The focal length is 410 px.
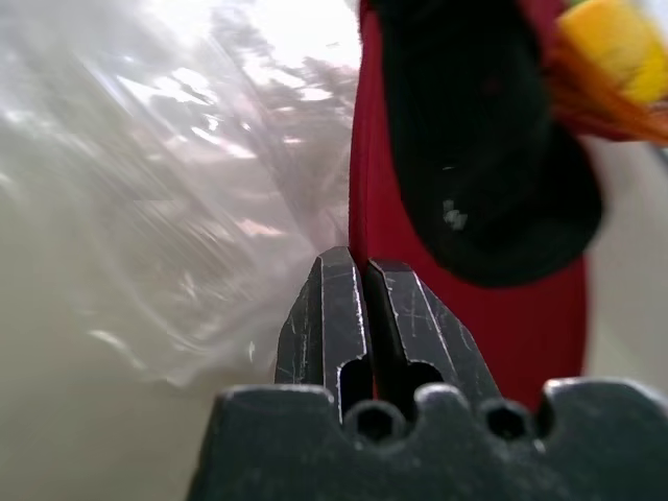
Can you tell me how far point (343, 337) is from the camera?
0.067 metres

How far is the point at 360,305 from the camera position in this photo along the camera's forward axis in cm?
7.4

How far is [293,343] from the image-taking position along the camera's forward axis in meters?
0.069

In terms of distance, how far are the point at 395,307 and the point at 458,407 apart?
0.065 ft

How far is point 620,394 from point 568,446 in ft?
0.041

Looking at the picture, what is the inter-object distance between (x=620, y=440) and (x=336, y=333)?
40 millimetres

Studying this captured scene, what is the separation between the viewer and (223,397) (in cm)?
5.7

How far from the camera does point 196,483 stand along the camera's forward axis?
0.049m

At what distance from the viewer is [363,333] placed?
6.8 centimetres

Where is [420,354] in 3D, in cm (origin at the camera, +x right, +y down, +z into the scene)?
(1.4, 1.6, 6.5)

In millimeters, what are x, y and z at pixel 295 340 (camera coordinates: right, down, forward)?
(-6, 15, 70)

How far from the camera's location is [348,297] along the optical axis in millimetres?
75

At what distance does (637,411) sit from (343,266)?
0.052 metres

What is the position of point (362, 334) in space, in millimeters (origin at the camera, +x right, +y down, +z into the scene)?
(5, 14, 68)

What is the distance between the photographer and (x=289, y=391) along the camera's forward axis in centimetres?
6.0

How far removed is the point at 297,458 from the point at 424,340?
0.027m

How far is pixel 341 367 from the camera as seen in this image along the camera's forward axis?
6.2 centimetres
